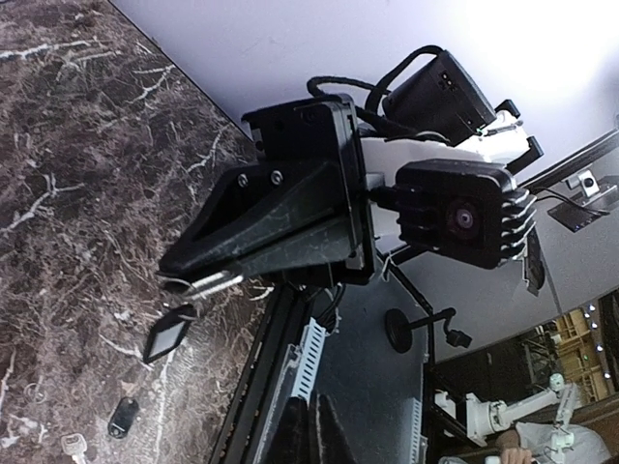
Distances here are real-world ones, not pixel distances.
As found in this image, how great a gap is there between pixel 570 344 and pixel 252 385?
8564 mm

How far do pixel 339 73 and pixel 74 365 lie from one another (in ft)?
2.133

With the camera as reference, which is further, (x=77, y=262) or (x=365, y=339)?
(x=365, y=339)

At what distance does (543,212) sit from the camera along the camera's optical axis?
824 mm

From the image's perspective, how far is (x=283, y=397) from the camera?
43.4 cm

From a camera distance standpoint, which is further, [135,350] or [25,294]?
[135,350]

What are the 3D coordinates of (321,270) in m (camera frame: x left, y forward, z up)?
(-0.011, 0.182, -0.020)

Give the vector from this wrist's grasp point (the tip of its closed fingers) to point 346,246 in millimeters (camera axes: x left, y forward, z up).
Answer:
(-18, 58, 48)

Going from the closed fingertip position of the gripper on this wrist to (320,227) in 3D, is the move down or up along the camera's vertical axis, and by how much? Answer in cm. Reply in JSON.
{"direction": "up", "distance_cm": 5.6}

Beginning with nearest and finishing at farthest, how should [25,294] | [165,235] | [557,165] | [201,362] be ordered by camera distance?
[25,294] < [201,362] < [165,235] < [557,165]

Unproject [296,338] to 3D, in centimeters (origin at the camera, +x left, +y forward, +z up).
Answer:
(0.9, 50.8, -16.7)

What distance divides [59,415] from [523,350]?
7.950 meters

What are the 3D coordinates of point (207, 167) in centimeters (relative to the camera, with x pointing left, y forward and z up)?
(15.8, 53.5, 11.0)

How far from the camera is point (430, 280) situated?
931mm

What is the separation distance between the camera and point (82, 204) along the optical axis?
1.115ft

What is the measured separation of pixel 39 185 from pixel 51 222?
5.2 cm

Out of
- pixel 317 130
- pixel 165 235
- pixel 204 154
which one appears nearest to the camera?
pixel 317 130

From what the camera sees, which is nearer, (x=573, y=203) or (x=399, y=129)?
(x=399, y=129)

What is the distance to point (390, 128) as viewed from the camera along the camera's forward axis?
19.3 centimetres

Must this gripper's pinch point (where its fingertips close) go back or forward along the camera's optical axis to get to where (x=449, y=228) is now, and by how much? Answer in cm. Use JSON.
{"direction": "forward", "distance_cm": 2.2}

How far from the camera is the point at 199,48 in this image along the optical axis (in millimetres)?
630

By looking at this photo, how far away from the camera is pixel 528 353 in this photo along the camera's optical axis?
580.3cm

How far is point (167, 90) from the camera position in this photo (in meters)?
0.539

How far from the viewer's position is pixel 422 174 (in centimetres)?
11.6

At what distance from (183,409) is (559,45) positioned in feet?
2.872

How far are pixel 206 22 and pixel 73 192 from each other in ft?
1.581

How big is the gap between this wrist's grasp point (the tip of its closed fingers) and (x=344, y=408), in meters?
0.491
